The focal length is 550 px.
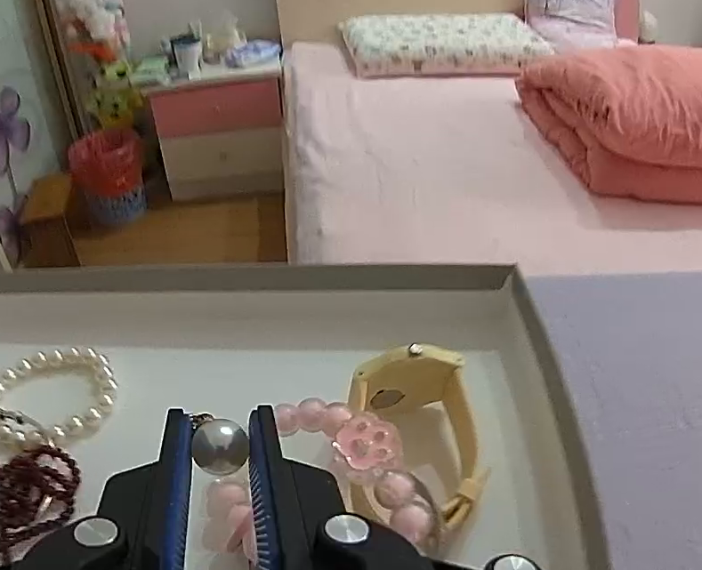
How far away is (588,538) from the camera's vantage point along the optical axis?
157mm

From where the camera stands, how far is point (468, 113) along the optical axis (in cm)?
132.4

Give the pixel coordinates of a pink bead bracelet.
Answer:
[365, 449]

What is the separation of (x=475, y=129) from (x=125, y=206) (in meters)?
1.17

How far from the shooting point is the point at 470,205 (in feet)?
3.20

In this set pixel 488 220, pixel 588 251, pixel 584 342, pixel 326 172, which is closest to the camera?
pixel 584 342

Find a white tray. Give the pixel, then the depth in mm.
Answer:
[556,387], 206 mm

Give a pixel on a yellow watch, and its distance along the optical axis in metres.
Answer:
(409, 387), 0.216 metres

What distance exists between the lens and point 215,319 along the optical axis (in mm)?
270

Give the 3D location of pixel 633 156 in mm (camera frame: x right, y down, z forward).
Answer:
(549, -236, 926)

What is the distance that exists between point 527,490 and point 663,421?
85 millimetres

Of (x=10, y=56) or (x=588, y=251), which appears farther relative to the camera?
(x=10, y=56)

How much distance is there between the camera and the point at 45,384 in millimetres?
238

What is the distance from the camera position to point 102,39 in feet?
5.34

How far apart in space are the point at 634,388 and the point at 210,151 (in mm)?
1729

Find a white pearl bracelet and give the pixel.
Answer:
[94,368]

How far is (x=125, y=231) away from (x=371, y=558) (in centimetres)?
184.0

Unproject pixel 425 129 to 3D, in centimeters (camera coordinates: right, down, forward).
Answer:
(18.5, -35.8, 124.4)

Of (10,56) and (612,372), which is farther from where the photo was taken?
(10,56)

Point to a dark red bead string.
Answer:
[18, 485]

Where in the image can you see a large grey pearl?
[220, 446]

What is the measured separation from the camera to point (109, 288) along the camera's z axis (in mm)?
269

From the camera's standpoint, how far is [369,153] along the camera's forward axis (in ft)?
3.78
